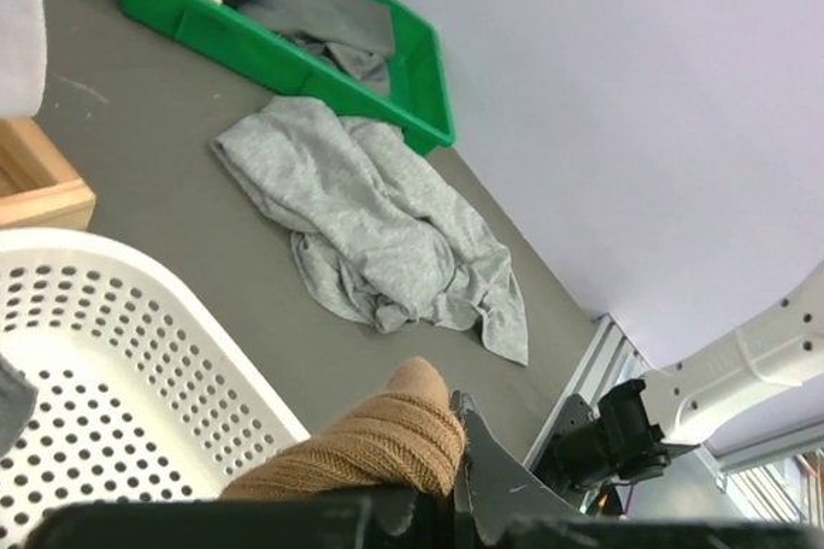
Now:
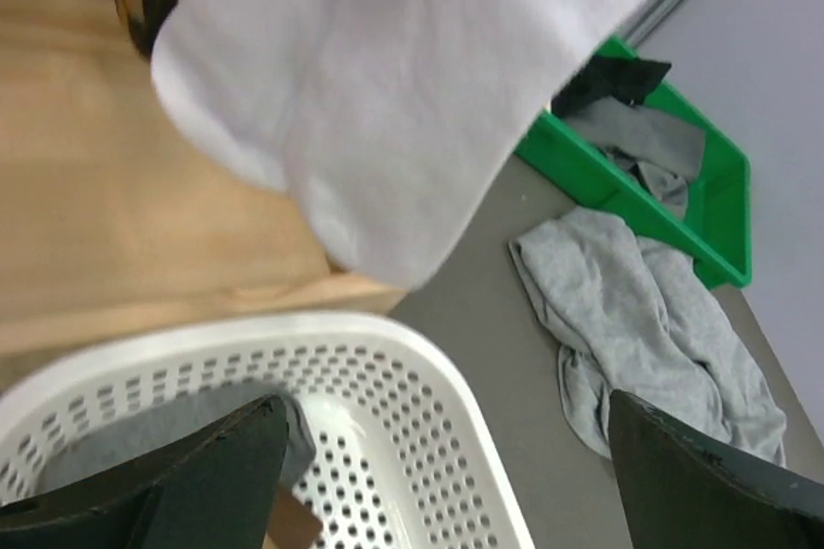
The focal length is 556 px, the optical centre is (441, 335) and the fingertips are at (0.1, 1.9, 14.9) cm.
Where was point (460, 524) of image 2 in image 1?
[214, 407]
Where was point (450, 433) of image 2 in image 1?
[173, 326]
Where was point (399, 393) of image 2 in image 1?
[110, 305]
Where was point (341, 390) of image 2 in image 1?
[46, 321]
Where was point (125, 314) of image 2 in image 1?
out of view
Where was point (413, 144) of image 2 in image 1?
out of view
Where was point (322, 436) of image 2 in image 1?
[43, 373]
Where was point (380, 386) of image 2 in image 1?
[88, 304]
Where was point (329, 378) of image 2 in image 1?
[25, 309]
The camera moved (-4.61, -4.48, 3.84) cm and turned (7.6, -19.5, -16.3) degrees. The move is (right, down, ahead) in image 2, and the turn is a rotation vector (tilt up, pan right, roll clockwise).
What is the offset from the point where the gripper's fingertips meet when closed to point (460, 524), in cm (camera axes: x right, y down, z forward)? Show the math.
Same point in image 1: (214, 407)
Lens distortion: small
Without the rotation = (214, 407) rotated by (-7.6, 19.5, 16.3) degrees = (390, 437)
Disparity in y = 437 - 524 = -87 px
Pixels from centre = 437 - 335 = 102 px
Depth = (focal length * move down - pixels from centre * move ahead) / disparity = (556 * (-4.48) - 102 * 3.84) / (-87) = (-2490.88 - 391.68) / (-87) = -2882.56 / (-87) = 33.1 cm
Right of the camera = (x - centre x) * depth / focal length = (460 - 441) * 33.1 / 556 = 1.1 cm
Down from the camera = (y - centre y) * depth / focal length = (524 - 335) * 33.1 / 556 = 11.3 cm
Offset = (right, down, depth) - fingertips = (1.1, 11.3, 33.1) - (0.1, 1.9, 14.9) = (1.0, 9.4, 18.2) cm
Between the fingers? no
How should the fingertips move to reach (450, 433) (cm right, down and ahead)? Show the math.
Same point in image 1: (173, 326)
Lens distortion: small
Without the rotation = (173, 326) rotated by (-7.6, 19.5, 16.3) degrees = (380, 354)
Disparity in y = 354 - 433 = -79 px
Pixels from centre = 354 - 335 = 19 px
Depth = (focal length * move down - pixels from centre * move ahead) / disparity = (556 * (-4.48) - 19 * 3.84) / (-79) = (-2490.88 - 72.96) / (-79) = -2563.84 / (-79) = 32.5 cm
Right of the camera = (x - centre x) * depth / focal length = (450 - 441) * 32.5 / 556 = 0.5 cm
Down from the camera = (y - centre y) * depth / focal length = (433 - 335) * 32.5 / 556 = 5.7 cm
Offset = (right, down, depth) - fingertips = (0.5, 5.7, 32.5) - (0.1, 1.9, 14.9) = (0.4, 3.8, 17.6) cm
Between the fingers? no
